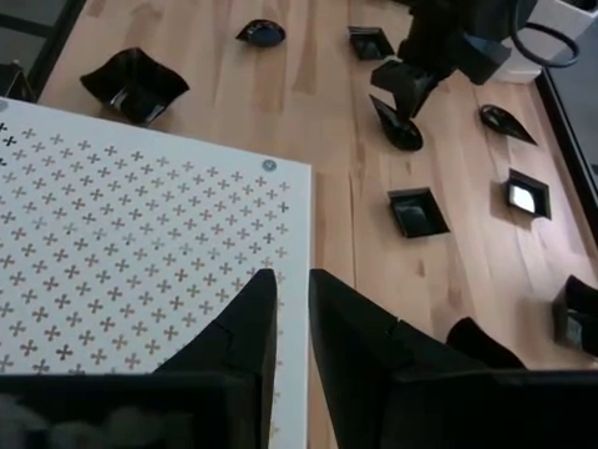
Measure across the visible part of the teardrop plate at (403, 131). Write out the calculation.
Real size ~ 8.6 cm
Edge pixels: (372, 103), (417, 148)
Size in pixels = sqrt((417 - 372)**2 + (148 - 103)**2) = 64 px
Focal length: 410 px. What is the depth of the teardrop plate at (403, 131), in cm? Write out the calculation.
Depth = focal length * real size / size in pixels = 410 * 8.6 / 64 = 55.1 cm
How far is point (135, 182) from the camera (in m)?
0.244
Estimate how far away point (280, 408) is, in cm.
20.4
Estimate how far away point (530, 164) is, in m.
0.591
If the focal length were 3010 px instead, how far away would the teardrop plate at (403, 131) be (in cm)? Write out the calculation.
Depth = focal length * real size / size in pixels = 3010 * 8.6 / 64 = 404.5 cm
